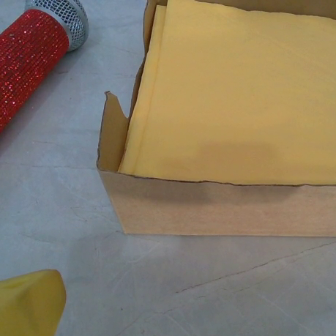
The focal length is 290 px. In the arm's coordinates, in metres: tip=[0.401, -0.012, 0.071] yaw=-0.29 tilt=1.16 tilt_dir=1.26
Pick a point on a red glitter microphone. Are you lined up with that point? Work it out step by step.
Red glitter microphone: at (19, 72)
Where the gripper would land if lowered straight down: (201, 325)
Gap right in the picture ≈ -0.129 m
Gap up in the picture ≈ 0.150 m
Picture right, in the arm's axes = (cos(yaw), sin(yaw)) = (cos(-0.29), sin(-0.29)) = (0.958, -0.286)
Picture up, in the arm's axes = (-sin(yaw), cos(yaw)) = (0.286, 0.958)
Move = gap right × picture right + gap up × picture up = -0.129 × (0.958, -0.286) + 0.150 × (0.286, 0.958) = (-0.081, 0.181) m
New position = tip + move = (0.401, -0.012) + (-0.081, 0.181) = (0.320, 0.169) m
Distance to move = √((-0.081)² + 0.181²) = 0.198 m
Lined up (within 0.02 m)? 0.198 ≥ 0.02, so no
